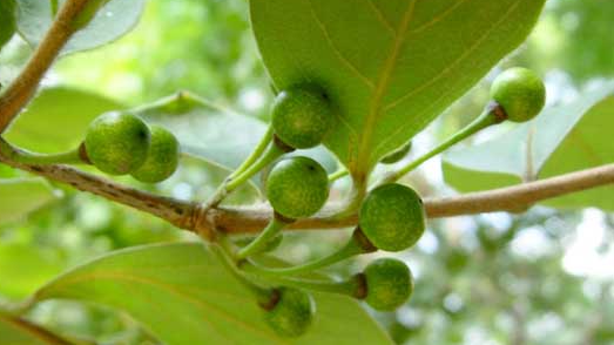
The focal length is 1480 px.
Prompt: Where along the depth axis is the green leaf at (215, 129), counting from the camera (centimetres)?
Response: 21.3 cm

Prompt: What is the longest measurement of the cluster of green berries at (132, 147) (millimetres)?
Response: 10 mm

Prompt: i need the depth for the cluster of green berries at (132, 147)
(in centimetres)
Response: 15.5 cm

